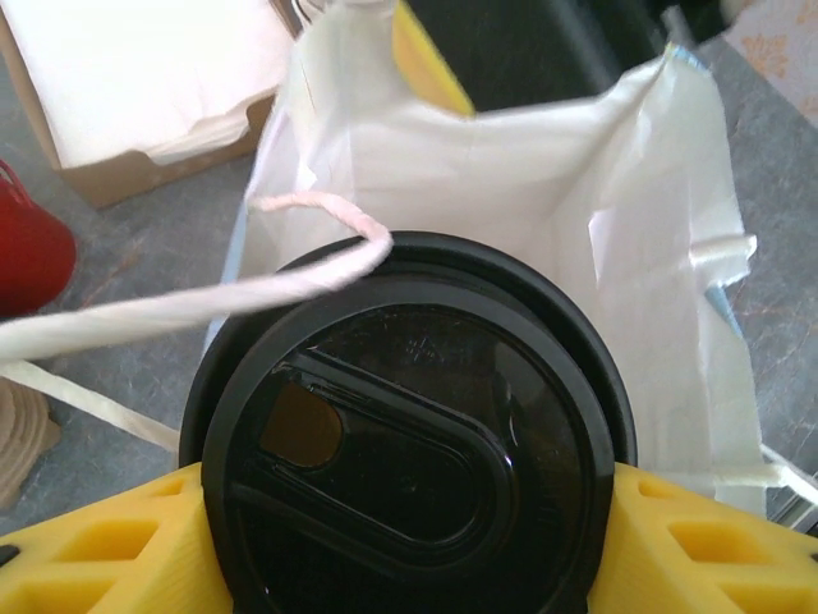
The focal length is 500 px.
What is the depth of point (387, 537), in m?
0.082
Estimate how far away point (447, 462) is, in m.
0.083
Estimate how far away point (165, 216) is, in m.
0.414
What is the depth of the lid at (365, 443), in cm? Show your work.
True size ≈ 6.4 cm
Edges: (206, 443), (611, 443)
Apparent size = 611 - 206 = 405 px
Distance from the camera = focal length * true size / apparent size = 500 * 6.4 / 405 = 7.9 cm
